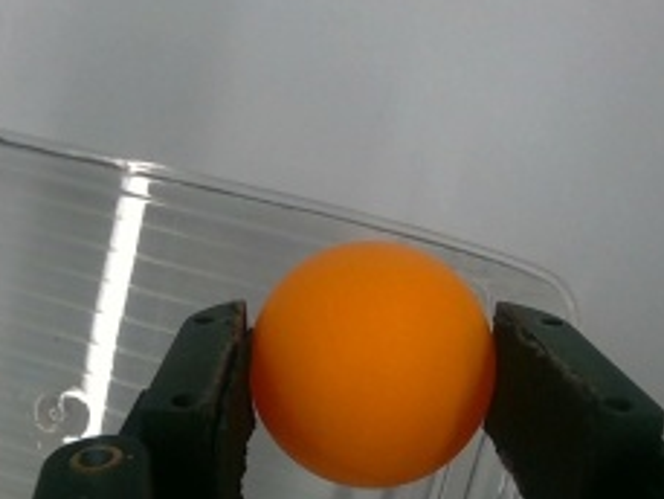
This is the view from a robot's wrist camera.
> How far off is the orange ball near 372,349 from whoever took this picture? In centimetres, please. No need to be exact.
8
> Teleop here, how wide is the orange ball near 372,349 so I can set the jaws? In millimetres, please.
33
